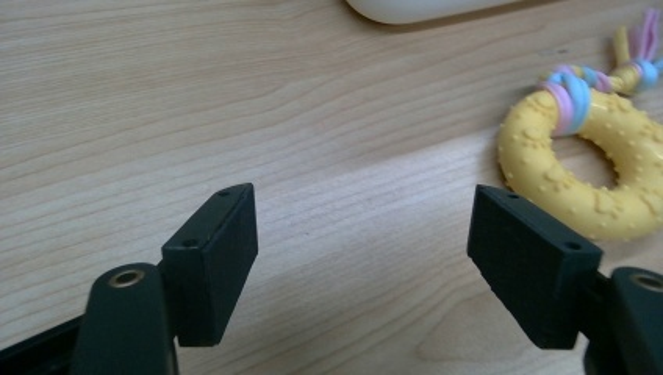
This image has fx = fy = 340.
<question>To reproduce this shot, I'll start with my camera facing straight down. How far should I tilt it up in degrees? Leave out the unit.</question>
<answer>27</answer>
